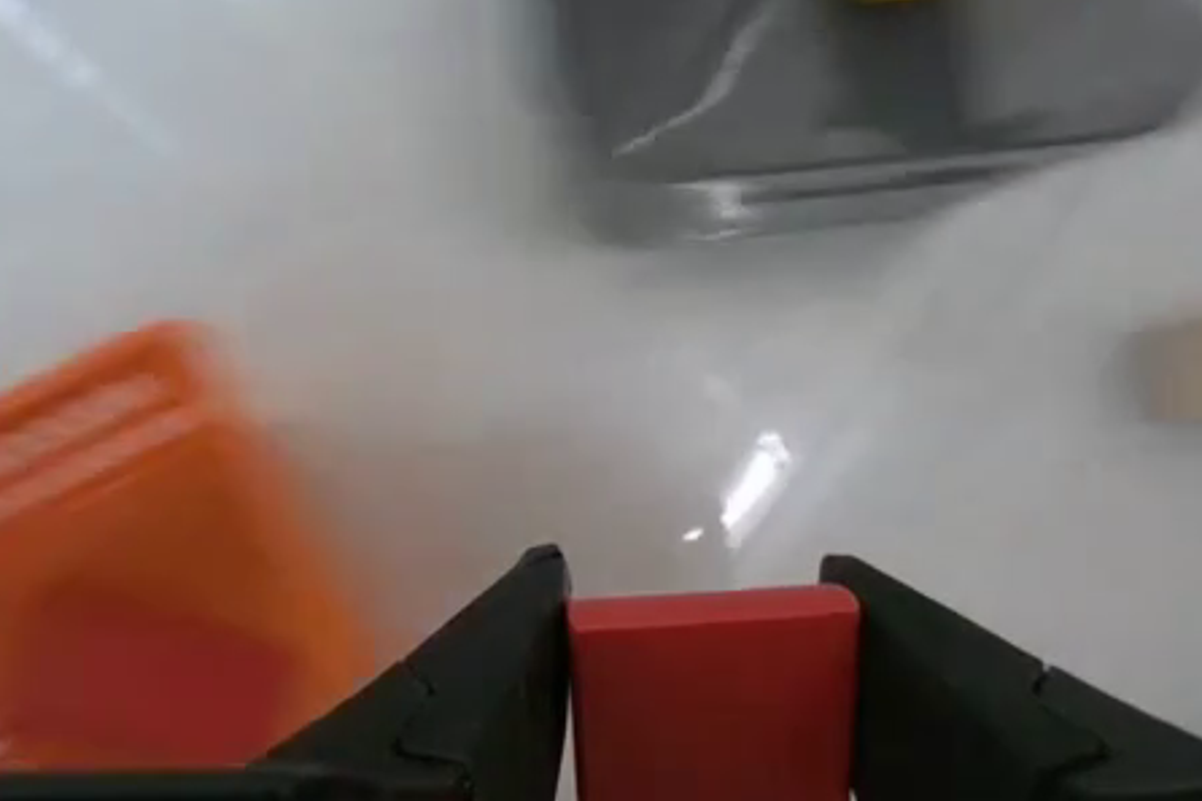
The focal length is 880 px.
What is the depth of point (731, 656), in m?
0.08
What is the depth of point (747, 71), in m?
0.24
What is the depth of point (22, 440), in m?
0.18
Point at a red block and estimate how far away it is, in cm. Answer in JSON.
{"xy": [712, 737], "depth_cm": 8.4}
